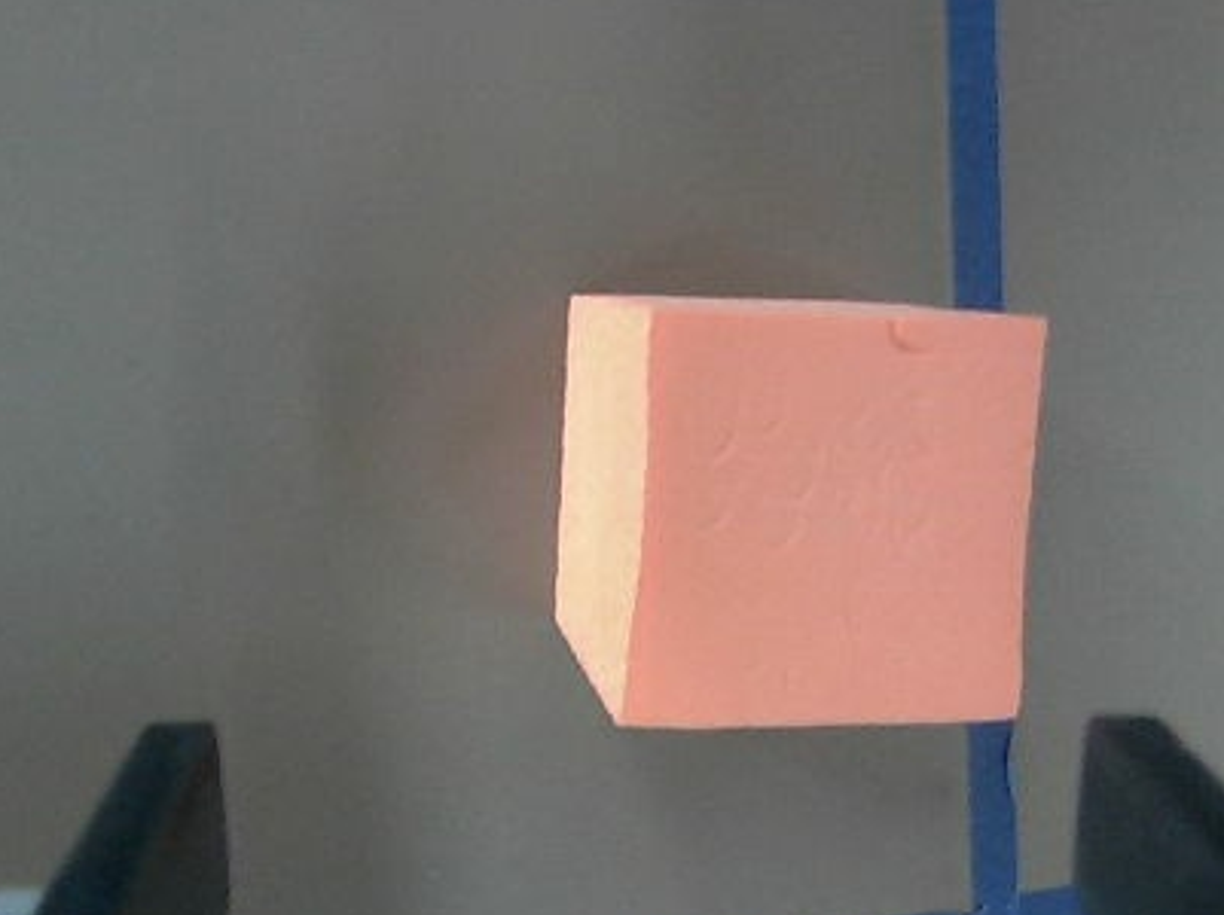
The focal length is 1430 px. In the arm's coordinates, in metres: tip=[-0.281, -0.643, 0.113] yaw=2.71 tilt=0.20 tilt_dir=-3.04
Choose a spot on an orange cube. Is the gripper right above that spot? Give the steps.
Orange cube: at (801, 474)
Where the gripper would land: (520, 569)
Error right in the picture: about 0.033 m
Error up in the picture: about 0.025 m
Picture right, in the arm's axes = (cos(yaw), sin(yaw)) = (cos(2.71), sin(2.71)) = (-0.908, 0.418)
Picture up, in the arm's axes = (-sin(yaw), cos(yaw)) = (-0.418, -0.908)
Move = error right * picture right + error up * picture up = 0.033 * (-0.908, 0.418) + 0.025 * (-0.418, -0.908) = (-0.040, -0.009) m
Goal = tip + move = (-0.281, -0.643) + (-0.040, -0.009) = (-0.321, -0.652) m
Length of the move = sqrt((-0.040)^2 + (-0.009)^2) = 0.041 m
Lined up (within 0.02 m)? 0.041 >= 0.02, so no
